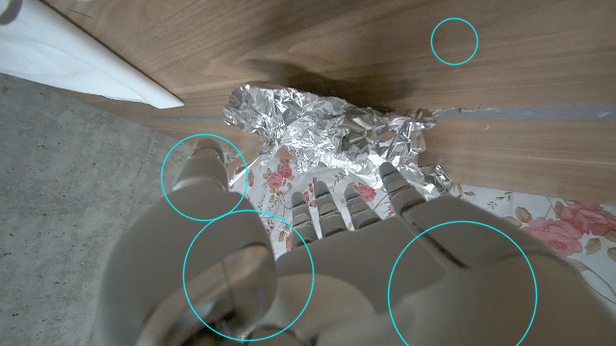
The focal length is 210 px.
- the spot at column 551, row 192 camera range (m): 0.315
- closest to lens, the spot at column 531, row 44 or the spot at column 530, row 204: spot at column 531, row 44
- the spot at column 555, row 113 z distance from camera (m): 0.157
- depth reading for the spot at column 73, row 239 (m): 0.646
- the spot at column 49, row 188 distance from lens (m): 0.594
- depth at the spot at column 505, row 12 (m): 0.102
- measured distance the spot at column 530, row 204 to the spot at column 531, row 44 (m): 0.349
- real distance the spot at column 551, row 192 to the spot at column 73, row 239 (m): 1.120
